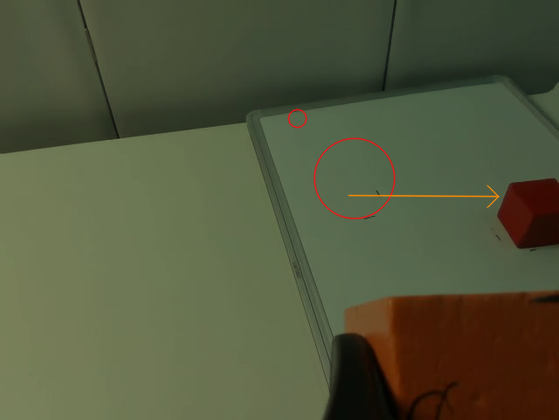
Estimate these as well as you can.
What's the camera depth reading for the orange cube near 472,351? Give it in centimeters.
10.4 cm
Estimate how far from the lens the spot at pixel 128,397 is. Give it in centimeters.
46.1 cm
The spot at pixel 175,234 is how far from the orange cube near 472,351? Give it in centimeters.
51.4 cm
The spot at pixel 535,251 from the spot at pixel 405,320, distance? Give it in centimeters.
51.5 cm
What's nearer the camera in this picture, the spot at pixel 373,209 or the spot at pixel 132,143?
the spot at pixel 373,209
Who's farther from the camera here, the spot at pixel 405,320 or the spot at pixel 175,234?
the spot at pixel 175,234
